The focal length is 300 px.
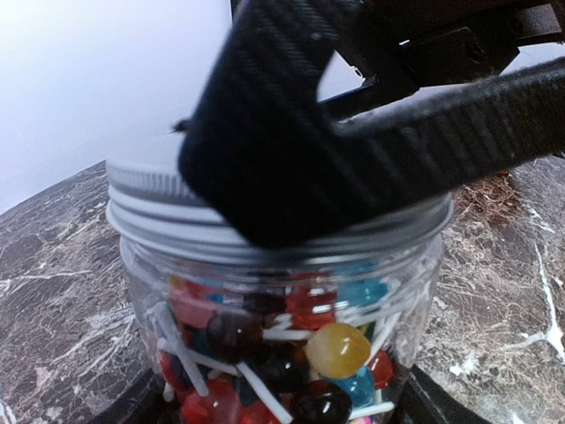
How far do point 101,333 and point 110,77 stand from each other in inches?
18.63

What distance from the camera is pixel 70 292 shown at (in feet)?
0.609

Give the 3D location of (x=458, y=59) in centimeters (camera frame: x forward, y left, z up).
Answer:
(7.9, -6.1, 5.1)

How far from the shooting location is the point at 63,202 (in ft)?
1.062

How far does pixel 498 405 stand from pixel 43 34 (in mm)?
644

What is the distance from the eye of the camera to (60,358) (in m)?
0.135

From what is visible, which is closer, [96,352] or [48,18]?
[96,352]

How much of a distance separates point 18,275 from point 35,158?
0.273 metres

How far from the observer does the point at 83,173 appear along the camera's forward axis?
411 millimetres

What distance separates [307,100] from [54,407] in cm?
18.3

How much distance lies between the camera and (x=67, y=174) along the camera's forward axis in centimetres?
43.4

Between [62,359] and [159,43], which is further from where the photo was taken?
[159,43]

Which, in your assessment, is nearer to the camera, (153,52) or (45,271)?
(45,271)

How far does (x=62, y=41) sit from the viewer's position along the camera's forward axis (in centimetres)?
35.4

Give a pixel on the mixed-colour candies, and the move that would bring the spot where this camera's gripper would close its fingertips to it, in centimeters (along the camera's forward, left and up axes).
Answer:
(335, 348), offset (-4.2, -0.8, 3.0)

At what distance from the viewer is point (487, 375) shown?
110 millimetres

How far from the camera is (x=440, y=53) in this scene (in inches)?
3.32

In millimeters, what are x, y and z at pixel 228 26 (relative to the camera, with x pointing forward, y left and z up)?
(644, 115, 461)
